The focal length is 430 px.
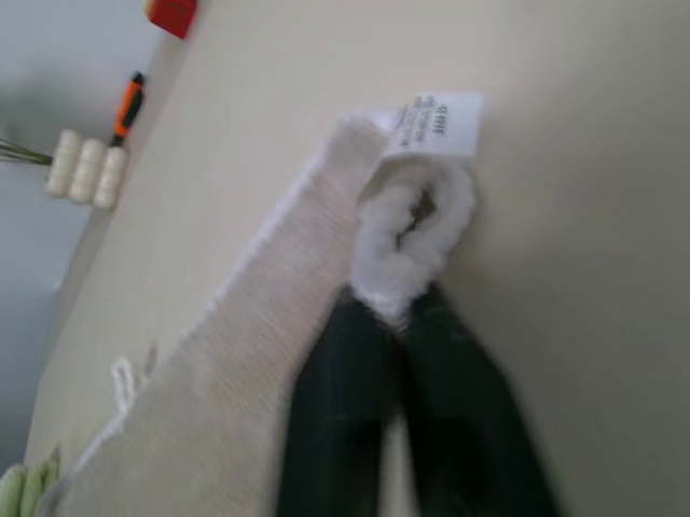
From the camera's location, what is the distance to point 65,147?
0.54 m

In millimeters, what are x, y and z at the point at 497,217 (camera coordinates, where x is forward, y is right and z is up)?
(97, 36, 9)

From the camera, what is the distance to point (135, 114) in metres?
0.60

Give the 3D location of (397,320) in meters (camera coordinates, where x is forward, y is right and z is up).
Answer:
(0.074, 0.010, -0.011)

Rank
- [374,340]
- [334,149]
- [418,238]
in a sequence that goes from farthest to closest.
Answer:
[334,149] → [418,238] → [374,340]

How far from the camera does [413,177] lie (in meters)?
0.10

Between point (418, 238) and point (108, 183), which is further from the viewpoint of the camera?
point (108, 183)

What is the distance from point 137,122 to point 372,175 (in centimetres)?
57.8

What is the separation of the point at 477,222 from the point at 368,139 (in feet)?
0.14

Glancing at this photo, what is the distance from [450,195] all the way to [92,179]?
58.3cm

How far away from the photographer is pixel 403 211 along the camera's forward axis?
0.10 meters

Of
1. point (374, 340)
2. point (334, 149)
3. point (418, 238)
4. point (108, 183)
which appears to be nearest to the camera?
point (374, 340)

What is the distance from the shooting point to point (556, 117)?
9.9 centimetres

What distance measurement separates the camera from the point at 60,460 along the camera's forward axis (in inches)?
17.91

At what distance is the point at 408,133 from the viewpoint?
102 mm

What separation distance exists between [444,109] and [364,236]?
1.72 inches

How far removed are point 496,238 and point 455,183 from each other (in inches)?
0.61

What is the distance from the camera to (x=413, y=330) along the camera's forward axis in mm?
69

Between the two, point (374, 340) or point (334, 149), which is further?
point (334, 149)

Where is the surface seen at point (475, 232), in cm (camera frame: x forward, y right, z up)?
(9.8, 3.1, 0.6)

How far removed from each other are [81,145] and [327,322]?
0.60 metres

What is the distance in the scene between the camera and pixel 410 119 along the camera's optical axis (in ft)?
0.35
